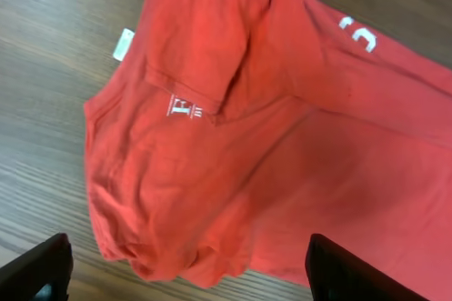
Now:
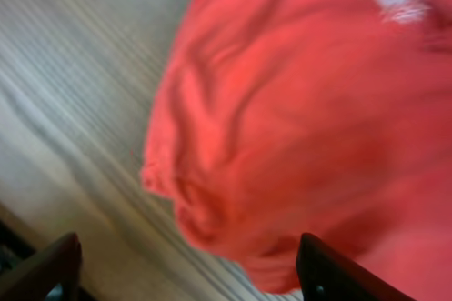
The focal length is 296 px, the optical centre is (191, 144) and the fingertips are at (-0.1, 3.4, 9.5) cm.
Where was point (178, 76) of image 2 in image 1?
[94, 192]
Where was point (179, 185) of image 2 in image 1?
[123, 249]
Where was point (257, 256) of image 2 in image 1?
[188, 268]
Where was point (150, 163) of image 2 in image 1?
[101, 244]
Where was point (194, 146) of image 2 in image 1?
[122, 223]
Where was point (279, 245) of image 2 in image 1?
[198, 255]
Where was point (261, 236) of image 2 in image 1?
[184, 256]
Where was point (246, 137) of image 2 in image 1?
[148, 205]
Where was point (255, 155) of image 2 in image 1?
[159, 212]
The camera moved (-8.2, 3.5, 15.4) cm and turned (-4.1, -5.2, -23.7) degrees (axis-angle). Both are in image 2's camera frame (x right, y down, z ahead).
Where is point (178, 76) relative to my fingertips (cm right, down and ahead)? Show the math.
Match in image 1: (94, 192)
Lens distortion: small
With the camera's turn undone = (94, 192) rotated by (4.1, 5.2, 23.7) degrees = (116, 134)
Disparity in x = 116 - 178 = -62 px
Pixels from centre = 116 - 191 = -75 px
Depth = (focal length * move right - pixels from centre * move ahead) / disparity = (296 * (-8.2) - (-75) * 15.4) / (-62) = (-2427.2 - (-1155)) / (-62) = -1272.2 / (-62) = 20.5 cm
Right of the camera = (x - centre x) * depth / focal length = (178 - 191) * 20.5 / 296 = -0.9 cm
Down from the camera = (y - centre y) * depth / focal length = (76 - 144) * 20.5 / 296 = -4.7 cm
From the fingertips = (right, down, depth) - fingertips = (-0.9, -4.7, 20.5) - (-0.1, 3.4, 9.5) = (-0.8, -8.1, 11.0) cm
Between the fingers? no
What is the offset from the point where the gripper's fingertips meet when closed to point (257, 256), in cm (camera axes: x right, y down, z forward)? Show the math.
Match in image 1: (188, 268)
Lens distortion: small
With the camera's turn undone = (188, 268) rotated by (4.1, 5.2, 23.7) degrees = (170, 238)
Disparity in x = 170 - 257 = -87 px
Pixels from centre = 170 - 191 = -21 px
Depth = (focal length * move right - pixels from centre * move ahead) / disparity = (296 * (-8.2) - (-21) * 15.4) / (-87) = (-2427.2 - (-323.4)) / (-87) = -2103.8 / (-87) = 24.2 cm
Right of the camera = (x - centre x) * depth / focal length = (257 - 191) * 24.2 / 296 = 5.4 cm
Down from the camera = (y - centre y) * depth / focal length = (256 - 144) * 24.2 / 296 = 9.2 cm
From the fingertips = (right, down, depth) - fingertips = (5.4, 9.2, 24.2) - (-0.1, 3.4, 9.5) = (5.5, 5.8, 14.7) cm
Between the fingers? no
